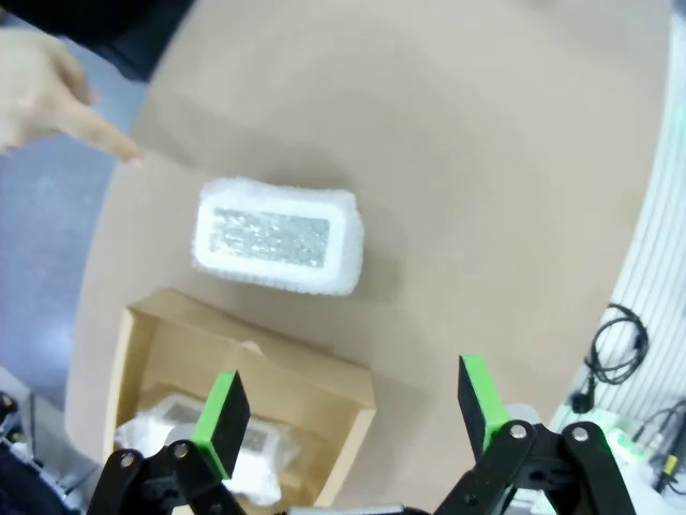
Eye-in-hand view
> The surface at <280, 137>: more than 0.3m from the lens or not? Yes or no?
yes
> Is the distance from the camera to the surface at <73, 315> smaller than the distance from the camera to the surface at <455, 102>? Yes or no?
no
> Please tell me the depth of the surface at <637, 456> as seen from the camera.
about 0.479m
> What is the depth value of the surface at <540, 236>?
about 0.389m
